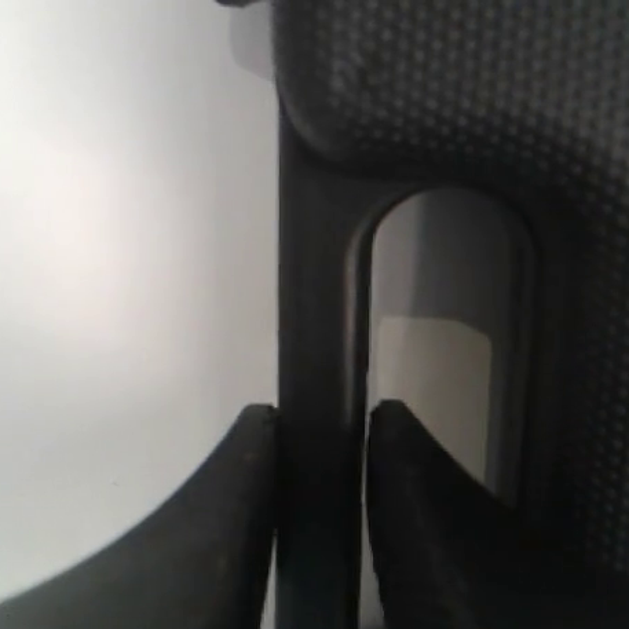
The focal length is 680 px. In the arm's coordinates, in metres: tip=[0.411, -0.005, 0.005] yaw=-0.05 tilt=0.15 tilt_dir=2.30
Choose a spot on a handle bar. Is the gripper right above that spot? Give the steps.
Handle bar: pixel (321, 263)
Spot straight below the gripper: (327, 480)
Offset right in the image ≈ -0.001 m
Offset up in the image ≈ 0.041 m
Image right, in the arm's axes = (cos(yaw), sin(yaw)) = (cos(-0.05), sin(-0.05)) = (0.999, -0.050)
Image up, in the arm's axes = (-sin(yaw), cos(yaw)) = (0.050, 0.999)
Move = offset right × image right + offset up × image up = -0.001 × (0.999, -0.050) + 0.041 × (0.050, 0.999) = (0.001, 0.041) m
Target = tip + move = (0.411, -0.005) + (0.001, 0.041) = (0.412, 0.036) m
Length of the move = √(0.001² + 0.041²) = 0.041 m
Lined up (within 0.02 m)? 0.041 ≥ 0.02, so no
